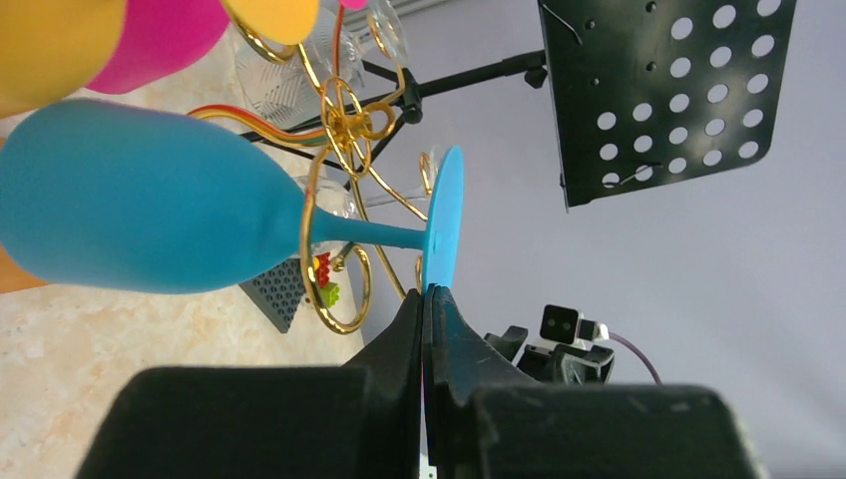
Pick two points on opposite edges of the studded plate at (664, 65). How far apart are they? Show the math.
Real span ≈ 26.9 cm
Edge pixels: (554, 102), (777, 102)
Span in the image = 777 − 554 = 223 px
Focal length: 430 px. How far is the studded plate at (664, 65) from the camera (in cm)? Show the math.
Distance = focal length × real span / span in the image = 430 × 26.9 / 223 = 51.9 cm
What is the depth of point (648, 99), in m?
0.521
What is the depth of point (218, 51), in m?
0.623
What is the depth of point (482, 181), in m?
0.856
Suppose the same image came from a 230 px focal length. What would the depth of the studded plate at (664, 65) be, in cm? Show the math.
Distance = focal length × real span / span in the image = 230 × 26.9 / 223 = 27.7 cm
